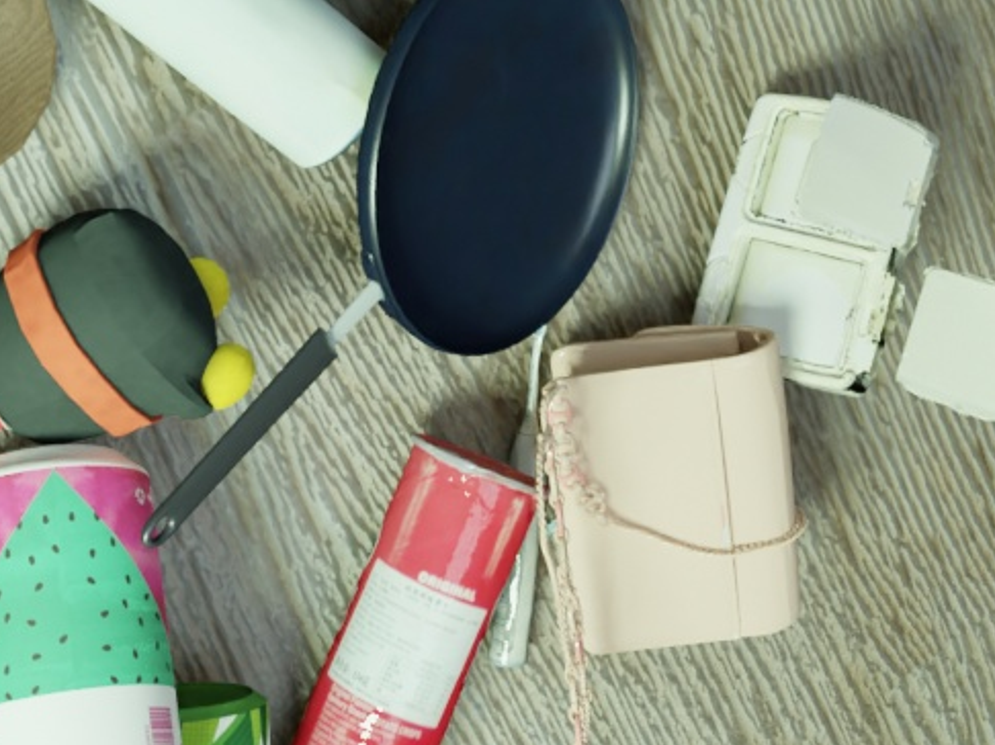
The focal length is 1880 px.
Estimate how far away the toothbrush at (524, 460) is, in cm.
95.1
